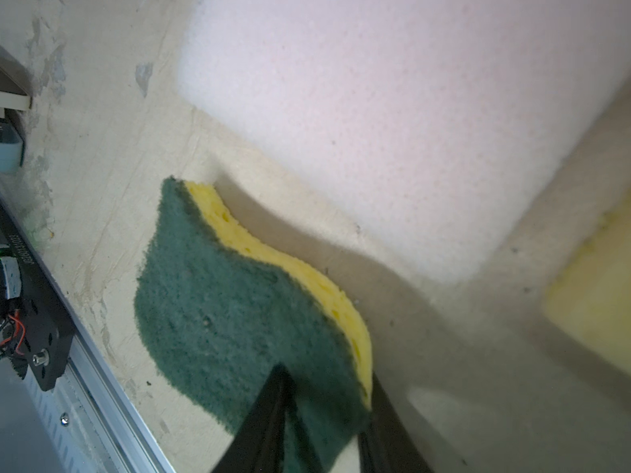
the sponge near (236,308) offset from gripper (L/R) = left 1.2 in
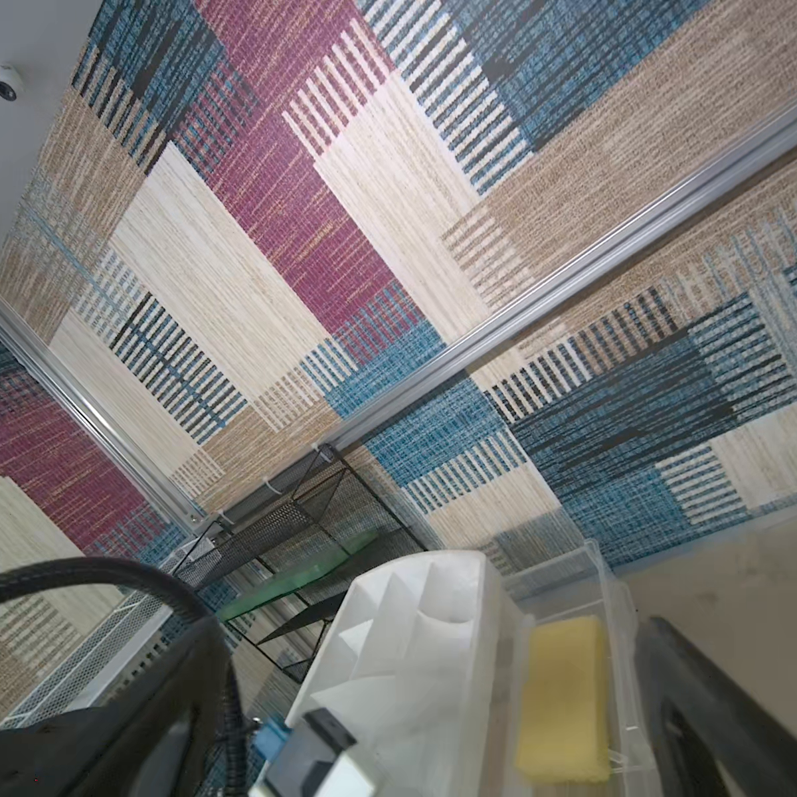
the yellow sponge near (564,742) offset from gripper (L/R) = right 4.0 in
